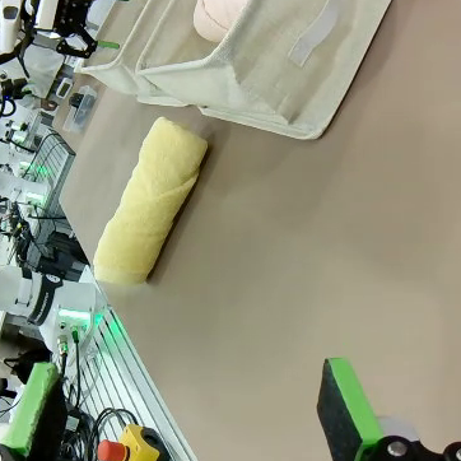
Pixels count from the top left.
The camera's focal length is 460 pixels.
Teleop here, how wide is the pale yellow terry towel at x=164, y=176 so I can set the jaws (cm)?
approx. 7.2 cm
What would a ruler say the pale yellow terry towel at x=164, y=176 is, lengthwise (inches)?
approx. 8.4 in
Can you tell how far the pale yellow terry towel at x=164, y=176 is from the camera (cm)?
approx. 55.3 cm
